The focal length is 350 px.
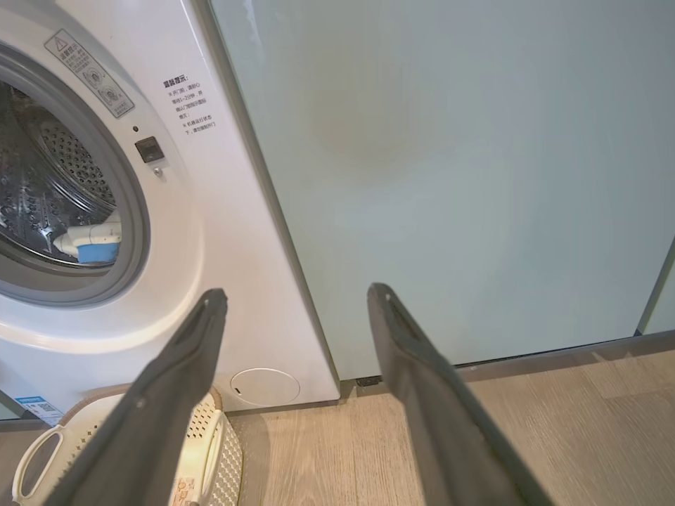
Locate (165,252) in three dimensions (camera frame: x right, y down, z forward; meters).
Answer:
(-0.206, 0.000, 0.394)

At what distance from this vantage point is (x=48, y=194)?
456 mm

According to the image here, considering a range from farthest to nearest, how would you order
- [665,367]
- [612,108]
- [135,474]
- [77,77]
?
[665,367], [612,108], [77,77], [135,474]

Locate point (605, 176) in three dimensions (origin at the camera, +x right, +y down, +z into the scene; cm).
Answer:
(25.9, -7.4, 35.0)

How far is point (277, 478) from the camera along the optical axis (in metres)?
0.51

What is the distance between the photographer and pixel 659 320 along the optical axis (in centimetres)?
48.5

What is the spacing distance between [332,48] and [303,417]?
0.54 m

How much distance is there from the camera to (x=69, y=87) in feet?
0.92

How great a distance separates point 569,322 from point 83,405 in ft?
2.42

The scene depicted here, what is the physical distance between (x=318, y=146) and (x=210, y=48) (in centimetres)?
11.8

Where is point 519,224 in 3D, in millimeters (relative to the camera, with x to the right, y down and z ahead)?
(189, -29, 375)

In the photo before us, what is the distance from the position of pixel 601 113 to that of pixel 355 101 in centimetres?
21.6

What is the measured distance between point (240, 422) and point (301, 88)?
552 mm

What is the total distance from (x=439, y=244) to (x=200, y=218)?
25.8 cm

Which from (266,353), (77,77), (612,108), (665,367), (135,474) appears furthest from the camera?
(665,367)

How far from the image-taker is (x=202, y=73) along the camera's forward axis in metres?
0.27

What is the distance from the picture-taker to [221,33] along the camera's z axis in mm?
252

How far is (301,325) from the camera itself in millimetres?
450

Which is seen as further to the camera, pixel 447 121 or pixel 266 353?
pixel 266 353

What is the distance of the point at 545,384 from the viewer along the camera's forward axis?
55.6 centimetres

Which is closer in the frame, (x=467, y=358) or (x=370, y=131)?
(x=370, y=131)

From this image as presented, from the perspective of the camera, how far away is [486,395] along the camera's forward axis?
1.814ft
